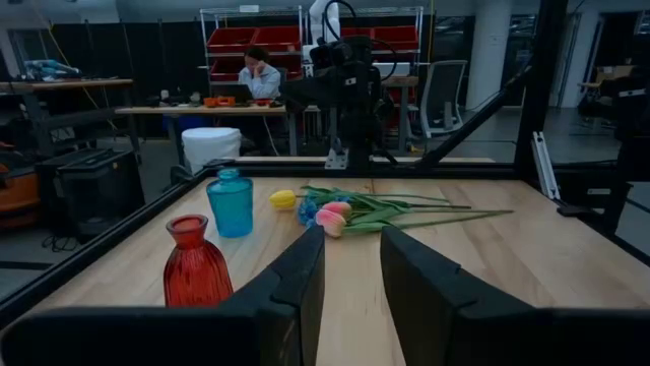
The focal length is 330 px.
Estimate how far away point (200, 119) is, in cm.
300.8
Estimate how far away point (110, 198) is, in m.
2.124
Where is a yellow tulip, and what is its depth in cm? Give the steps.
Pixel: (282, 198)
Opposite edges: (269, 199), (296, 199)
Span in the image = 296 - 269 = 27 px
Actual span ~ 4.7 cm
Distance from the camera = focal length * actual span / span in the image = 330 * 4.7 / 27 = 57.4 cm
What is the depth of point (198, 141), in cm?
246.1
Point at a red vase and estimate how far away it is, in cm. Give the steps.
Pixel: (197, 279)
Opposite edges: (168, 260), (224, 260)
Span in the image = 224 - 168 = 56 px
Actual span ~ 5.2 cm
Distance from the camera = focal length * actual span / span in the image = 330 * 5.2 / 56 = 30.6 cm
